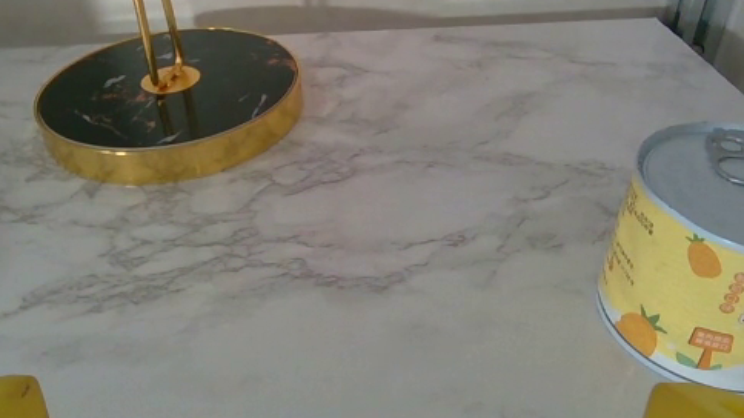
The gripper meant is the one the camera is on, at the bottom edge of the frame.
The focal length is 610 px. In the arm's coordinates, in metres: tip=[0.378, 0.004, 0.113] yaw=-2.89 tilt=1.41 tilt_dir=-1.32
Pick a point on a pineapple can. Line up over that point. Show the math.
Pineapple can: at (710, 257)
Going straight down, the gripper lands: below the picture
Offset right in the picture ≈ 0.107 m
Offset up in the picture ≈ 0.080 m
Picture right, in the arm's axes = (cos(yaw), sin(yaw)) = (cos(-2.89), sin(-2.89)) = (-0.969, -0.249)
Picture up, in the arm's axes = (-sin(yaw), cos(yaw)) = (0.249, -0.969)
Move = offset right · picture right + offset up · picture up = 0.107 · (-0.969, -0.249) + 0.080 · (0.249, -0.969) = (-0.084, -0.104) m
Goal = tip + move = (0.378, 0.004) + (-0.084, -0.104) = (0.294, -0.100) m
Distance to move = √((-0.084)² + (-0.104)²) = 0.134 m
Lined up already (within 0.02 m)? 0.134 ≥ 0.02, so no
